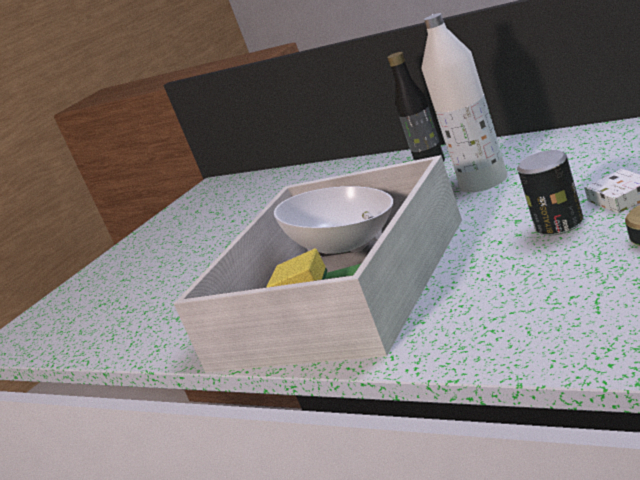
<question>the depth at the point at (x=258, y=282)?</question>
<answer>around 1.54 m</answer>
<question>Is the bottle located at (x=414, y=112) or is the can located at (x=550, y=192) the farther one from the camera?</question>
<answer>the bottle</answer>
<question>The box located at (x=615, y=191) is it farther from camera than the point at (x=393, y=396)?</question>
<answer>yes</answer>
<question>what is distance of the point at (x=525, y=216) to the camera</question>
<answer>around 1.50 m</answer>
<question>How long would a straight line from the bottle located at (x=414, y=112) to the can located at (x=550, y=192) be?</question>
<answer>around 0.50 m</answer>
